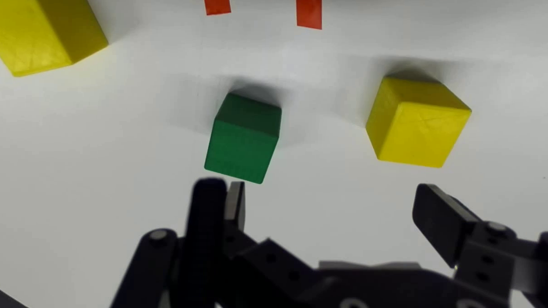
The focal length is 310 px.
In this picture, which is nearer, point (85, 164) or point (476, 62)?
point (476, 62)

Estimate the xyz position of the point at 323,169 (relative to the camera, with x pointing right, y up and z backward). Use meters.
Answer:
(0.049, -0.016, -0.308)

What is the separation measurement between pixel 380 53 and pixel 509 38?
3.58 inches

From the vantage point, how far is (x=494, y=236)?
0.114 metres

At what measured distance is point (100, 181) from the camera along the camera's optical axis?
0.334 metres

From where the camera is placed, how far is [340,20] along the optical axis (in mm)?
231

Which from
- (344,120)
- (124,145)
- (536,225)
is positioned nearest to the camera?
(344,120)

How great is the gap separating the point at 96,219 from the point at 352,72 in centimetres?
33.2

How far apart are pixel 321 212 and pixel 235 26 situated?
0.207 meters

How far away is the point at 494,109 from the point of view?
26.4 centimetres

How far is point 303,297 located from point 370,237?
0.306 m

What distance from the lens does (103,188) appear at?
0.340 metres

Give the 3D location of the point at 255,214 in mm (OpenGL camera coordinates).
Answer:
(-21, -68, -346)

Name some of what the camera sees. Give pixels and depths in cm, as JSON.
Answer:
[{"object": "marked zone", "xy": [308, 10], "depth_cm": 22.8}]

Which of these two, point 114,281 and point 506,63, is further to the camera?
point 114,281

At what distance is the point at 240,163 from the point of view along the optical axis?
0.808ft

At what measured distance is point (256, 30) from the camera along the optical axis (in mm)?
238

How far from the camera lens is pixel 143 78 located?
265 millimetres
